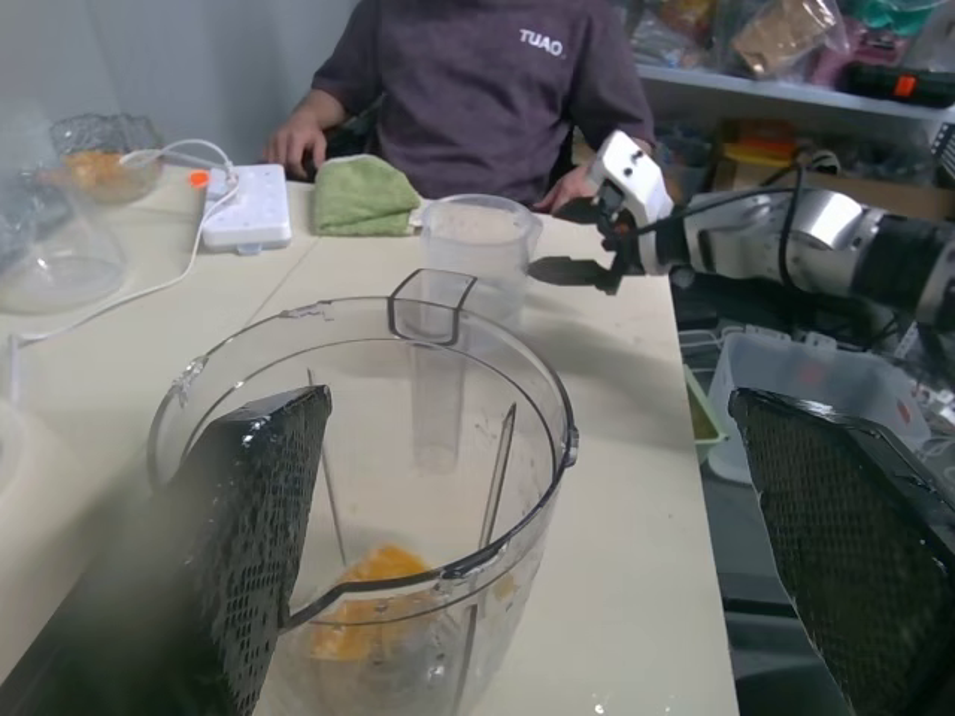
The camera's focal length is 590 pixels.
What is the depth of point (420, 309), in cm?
24.1
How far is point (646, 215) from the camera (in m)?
0.446
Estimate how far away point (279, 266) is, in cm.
60.6
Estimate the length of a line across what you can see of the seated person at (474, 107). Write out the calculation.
Physical size: about 63.2 cm
Endpoints: (296, 107), (649, 107)
Size in the image = 649 - 296 = 353 px
